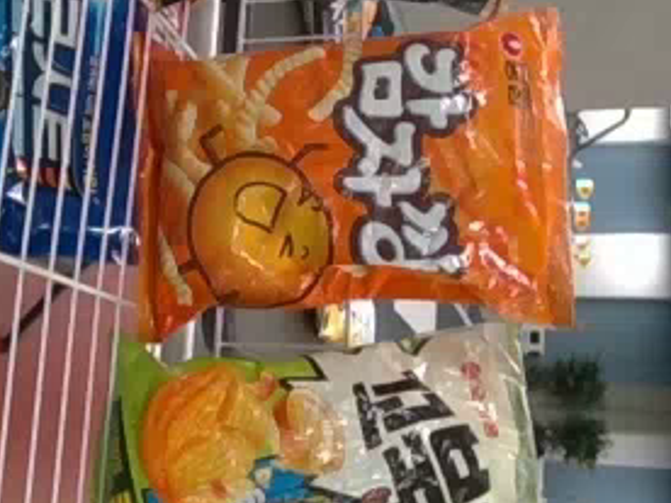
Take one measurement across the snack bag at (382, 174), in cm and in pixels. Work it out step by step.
Physical size ≈ 21.5 cm
Edge pixels: (140, 183), (565, 168)
Size in the image = √((565 - 140)² + (183 - 168)²) = 425 px
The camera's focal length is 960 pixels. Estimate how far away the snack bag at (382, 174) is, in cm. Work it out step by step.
Depth = focal length · physical size / size in the image = 960 · 21.5 / 425 = 48.6 cm
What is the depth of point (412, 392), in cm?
47.6
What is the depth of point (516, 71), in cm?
48.8
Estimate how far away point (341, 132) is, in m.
0.475
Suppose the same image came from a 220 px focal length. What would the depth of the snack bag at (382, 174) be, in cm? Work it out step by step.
Depth = focal length · physical size / size in the image = 220 · 21.5 / 425 = 11.1 cm
